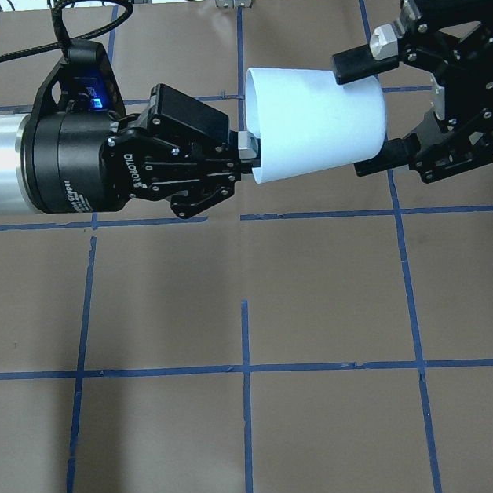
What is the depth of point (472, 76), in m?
0.33
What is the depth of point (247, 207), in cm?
89.5
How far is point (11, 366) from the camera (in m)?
0.80
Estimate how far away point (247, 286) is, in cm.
83.4
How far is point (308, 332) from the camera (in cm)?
80.3
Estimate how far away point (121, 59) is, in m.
1.04
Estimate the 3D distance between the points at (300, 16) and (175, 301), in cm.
59.8
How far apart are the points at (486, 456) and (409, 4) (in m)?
0.64
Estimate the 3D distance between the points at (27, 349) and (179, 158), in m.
0.56
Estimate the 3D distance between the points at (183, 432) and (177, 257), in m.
0.26
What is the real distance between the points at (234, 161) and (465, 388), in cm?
55.6
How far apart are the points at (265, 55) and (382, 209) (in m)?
0.37
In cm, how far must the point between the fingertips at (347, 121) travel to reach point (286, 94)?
5.3
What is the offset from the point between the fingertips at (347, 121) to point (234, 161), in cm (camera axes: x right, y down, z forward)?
-7.7, 2.5, 1.9
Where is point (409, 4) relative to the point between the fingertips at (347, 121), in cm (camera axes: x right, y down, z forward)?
2.1, -5.3, -6.6
